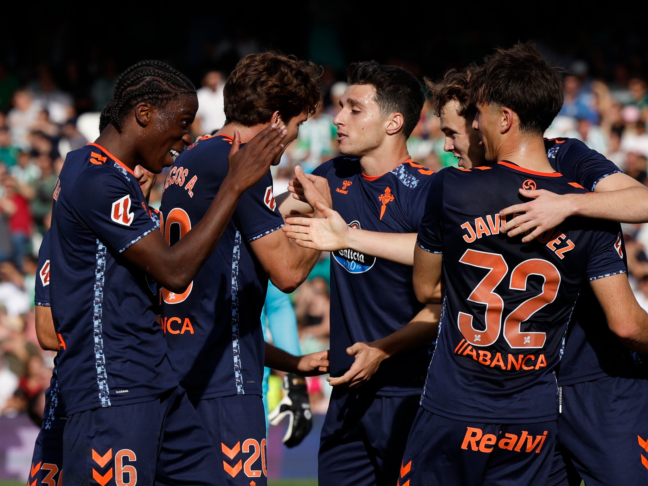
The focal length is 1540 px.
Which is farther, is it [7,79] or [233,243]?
[7,79]

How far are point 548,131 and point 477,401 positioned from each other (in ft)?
61.4

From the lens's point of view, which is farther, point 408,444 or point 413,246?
point 413,246

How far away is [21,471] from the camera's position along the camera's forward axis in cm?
1636

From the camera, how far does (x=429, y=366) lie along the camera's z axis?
7058 mm

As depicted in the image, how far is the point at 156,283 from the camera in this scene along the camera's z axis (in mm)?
7083

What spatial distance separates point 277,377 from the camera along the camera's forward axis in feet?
60.1

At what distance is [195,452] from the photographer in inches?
271

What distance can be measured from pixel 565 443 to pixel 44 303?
2.79 m

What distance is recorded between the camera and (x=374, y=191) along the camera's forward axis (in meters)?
9.32

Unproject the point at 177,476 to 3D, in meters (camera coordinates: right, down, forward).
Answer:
(-0.65, 1.04, 6.86)

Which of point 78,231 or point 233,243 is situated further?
point 233,243

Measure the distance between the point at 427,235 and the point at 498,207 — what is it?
21.9 inches

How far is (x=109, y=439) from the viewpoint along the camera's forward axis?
20.4 feet

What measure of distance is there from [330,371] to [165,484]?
7.20ft

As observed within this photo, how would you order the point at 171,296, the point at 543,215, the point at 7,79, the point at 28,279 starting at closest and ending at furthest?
the point at 543,215
the point at 171,296
the point at 28,279
the point at 7,79

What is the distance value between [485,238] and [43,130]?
64.3ft

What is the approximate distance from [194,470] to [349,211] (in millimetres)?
2859

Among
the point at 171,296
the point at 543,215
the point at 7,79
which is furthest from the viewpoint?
the point at 7,79

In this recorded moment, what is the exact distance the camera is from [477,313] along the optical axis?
661cm

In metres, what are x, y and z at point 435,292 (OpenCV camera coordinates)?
(0.53, 0.24, 7.40)

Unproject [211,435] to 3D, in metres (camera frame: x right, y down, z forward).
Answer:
(-0.55, 0.93, 7.43)

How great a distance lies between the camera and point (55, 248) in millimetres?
6485
